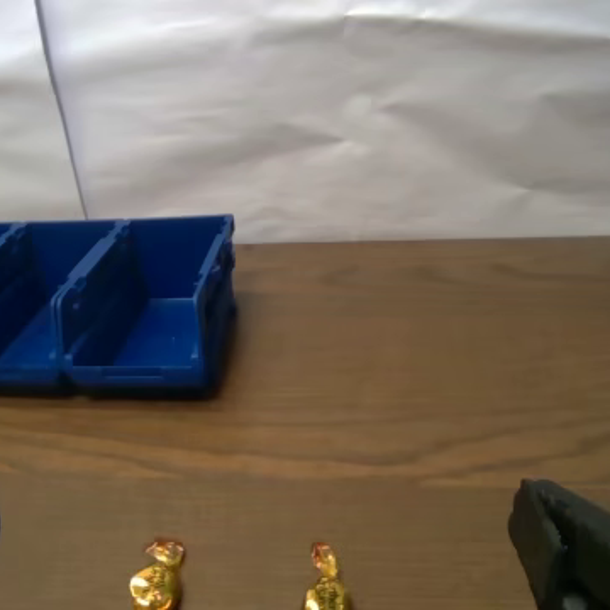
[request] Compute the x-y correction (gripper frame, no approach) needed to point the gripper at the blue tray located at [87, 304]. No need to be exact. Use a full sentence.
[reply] In gripper coordinates, pointing the fingers straight at the blue tray located at [87, 304] calls for a shift of 13 centimeters to the left and 11 centimeters down.
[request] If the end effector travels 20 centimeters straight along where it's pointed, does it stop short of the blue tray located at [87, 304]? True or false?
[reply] true
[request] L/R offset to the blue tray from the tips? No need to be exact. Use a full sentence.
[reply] Seen from the wrist camera, the blue tray is offset from the fingertips by 13 centimeters to the left.
